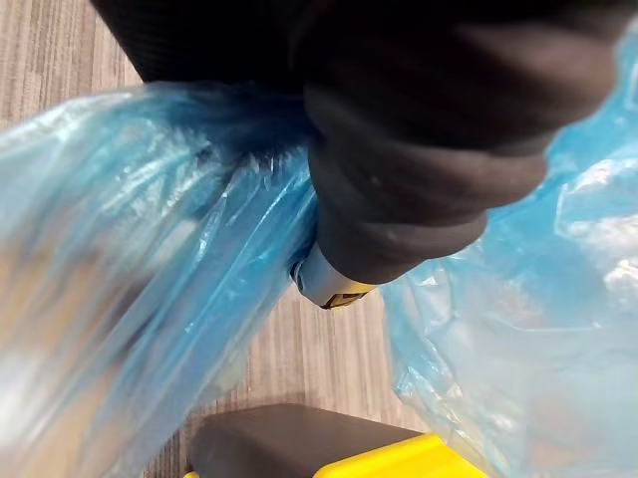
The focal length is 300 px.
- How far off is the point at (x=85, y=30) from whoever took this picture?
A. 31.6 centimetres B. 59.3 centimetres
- B.
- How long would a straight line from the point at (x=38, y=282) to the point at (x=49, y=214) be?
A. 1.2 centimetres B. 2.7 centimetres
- B.
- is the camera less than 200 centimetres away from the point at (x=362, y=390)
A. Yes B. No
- A.
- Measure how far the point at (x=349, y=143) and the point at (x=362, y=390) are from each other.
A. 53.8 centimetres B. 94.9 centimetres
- B.
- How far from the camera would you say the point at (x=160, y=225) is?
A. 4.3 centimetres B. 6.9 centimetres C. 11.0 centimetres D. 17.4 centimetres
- C.
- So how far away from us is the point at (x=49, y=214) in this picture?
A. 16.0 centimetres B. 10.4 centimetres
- B.
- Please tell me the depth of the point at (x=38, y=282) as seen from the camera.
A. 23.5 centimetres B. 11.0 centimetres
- B.
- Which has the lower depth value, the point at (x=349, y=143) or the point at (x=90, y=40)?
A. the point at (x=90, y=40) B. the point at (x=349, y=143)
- B.
